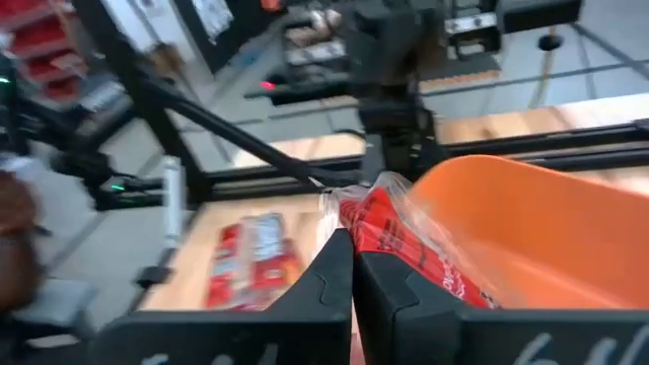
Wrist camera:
[INFO] range to the spot at pixel [449, 134]: 59.4 cm
[INFO] depth to the spot at pixel [407, 132]: 44.3 cm
[INFO] nearest pick (the spot at pixel [122, 196], the spot at pixel [123, 59]): The spot at pixel [123, 59]
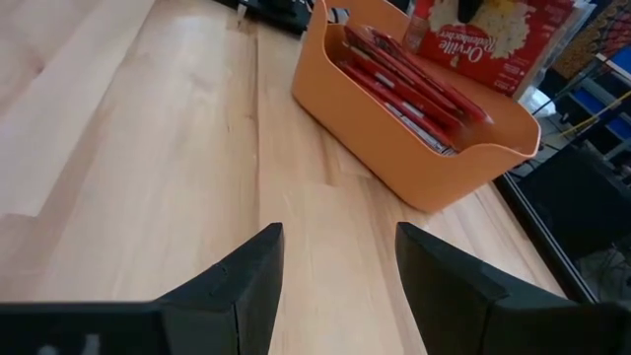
[INFO] range to the spot at pixel [233, 42]: 42.9 cm
[INFO] depth to the spot at pixel [87, 246]: 19.1 cm
[INFO] nearest pick (the spot at pixel [220, 84], the spot at pixel [491, 313]): The spot at pixel [491, 313]
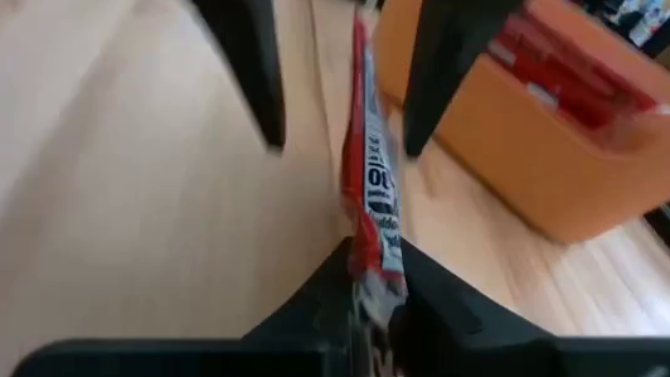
[INFO] range to the spot at pixel [272, 348]: 3.5 cm
[INFO] depth to the spot at pixel [651, 164]: 24.3 cm
[INFO] nearest pick (the spot at pixel [45, 101], the spot at pixel [602, 109]): The spot at pixel [45, 101]
